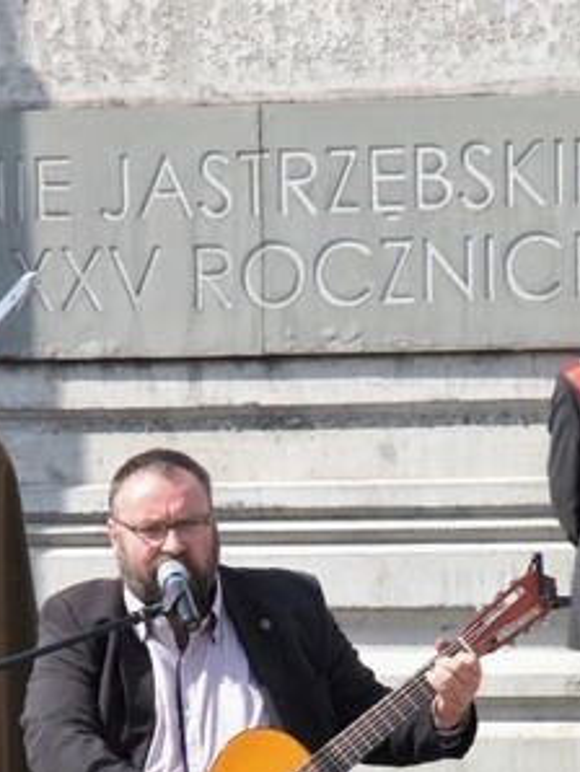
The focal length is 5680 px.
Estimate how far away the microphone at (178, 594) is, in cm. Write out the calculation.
Opposite edges: (170, 558), (189, 630)
Actual span across the line of sight: about 13.1 cm
Apparent span = sqrt((189 - 170)^2 + (630 - 558)^2) = 74 px
Distance = focal length * actual span / apparent span = 5680 * 13.1 / 74 = 1005.5 cm
